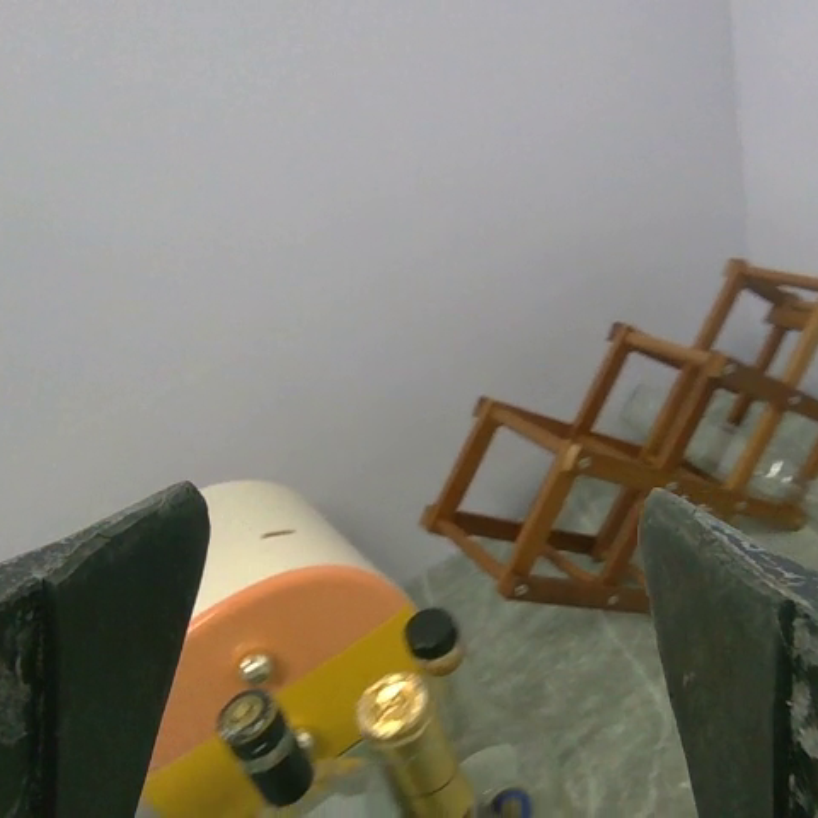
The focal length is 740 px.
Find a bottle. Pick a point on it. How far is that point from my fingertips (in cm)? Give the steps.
Where the fingertips would meet: pixel (420, 500), depth: about 14.9 cm
Bottle: pixel (396, 714), depth: about 26.2 cm
Forward = object depth - fingertip depth = 26.2 - 14.9 = 11.3 cm
Right of the fingertips: about -1.4 cm
Down from the fingertips: about 9.0 cm
Distance = sqrt(forward^2 + right^2 + down^2) = sqrt(11.3^2 + (-1.4)^2 + 9.0^2) = 14.5 cm
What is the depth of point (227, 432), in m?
0.66
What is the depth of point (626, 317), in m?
0.84
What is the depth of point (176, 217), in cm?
58.2
